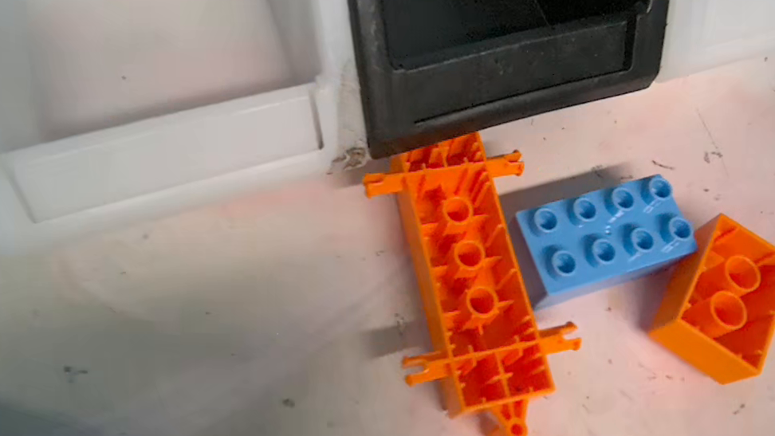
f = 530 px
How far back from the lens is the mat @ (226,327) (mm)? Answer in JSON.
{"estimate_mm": 188}
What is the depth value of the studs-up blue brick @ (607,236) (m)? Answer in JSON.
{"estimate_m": 0.198}
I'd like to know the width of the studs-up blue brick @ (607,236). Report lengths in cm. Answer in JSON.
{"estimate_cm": 3.4}
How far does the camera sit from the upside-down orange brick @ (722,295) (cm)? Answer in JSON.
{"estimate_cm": 19.1}
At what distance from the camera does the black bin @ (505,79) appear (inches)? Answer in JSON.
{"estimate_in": 7.6}
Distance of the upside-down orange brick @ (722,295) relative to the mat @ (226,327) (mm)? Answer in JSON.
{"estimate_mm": 177}
